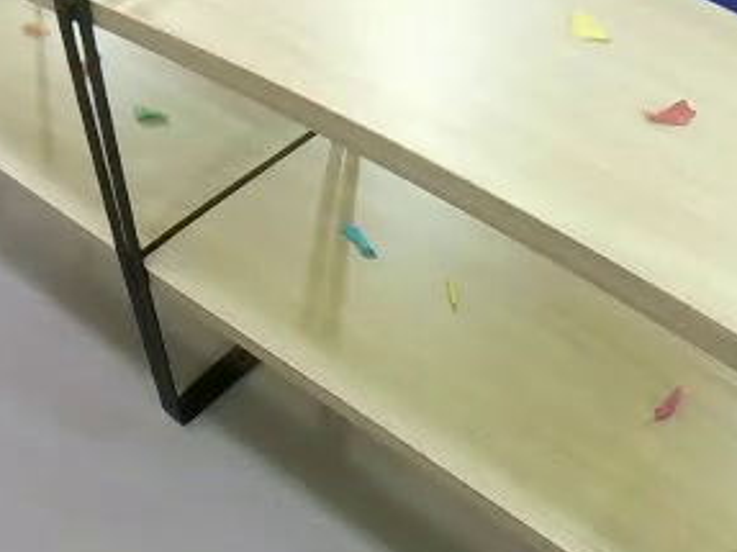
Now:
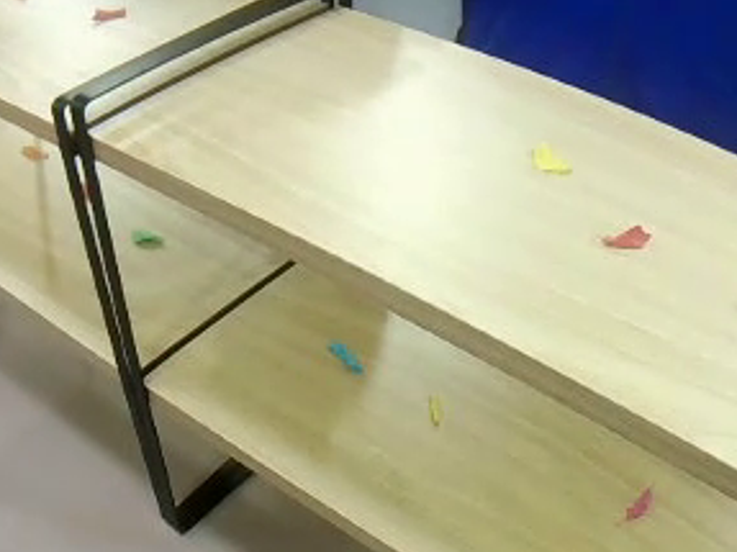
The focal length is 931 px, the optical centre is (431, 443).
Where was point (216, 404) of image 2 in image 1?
[222, 287]
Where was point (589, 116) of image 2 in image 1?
out of view
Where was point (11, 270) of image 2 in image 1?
[8, 150]
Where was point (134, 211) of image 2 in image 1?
[137, 86]
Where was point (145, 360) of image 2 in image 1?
[145, 241]
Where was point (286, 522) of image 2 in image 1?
[292, 413]
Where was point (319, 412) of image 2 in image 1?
[330, 297]
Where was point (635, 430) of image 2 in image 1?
[680, 319]
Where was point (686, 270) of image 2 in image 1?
[735, 152]
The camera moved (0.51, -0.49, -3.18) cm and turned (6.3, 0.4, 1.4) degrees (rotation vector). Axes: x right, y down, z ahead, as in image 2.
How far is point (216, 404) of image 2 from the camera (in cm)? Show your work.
Same point in image 1: (222, 287)
Lens distortion: small
Corrected for the turn = (222, 287) rotated by (-6.3, -0.4, -1.4) degrees = (215, 396)
Parallax in y = 396 - 404 = -8 px, too small to triangulate
Depth by eye: about 56.0 cm
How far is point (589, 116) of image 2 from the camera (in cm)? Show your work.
Same point in image 1: out of view, so can't triangulate
Depth by eye: about 45.6 cm
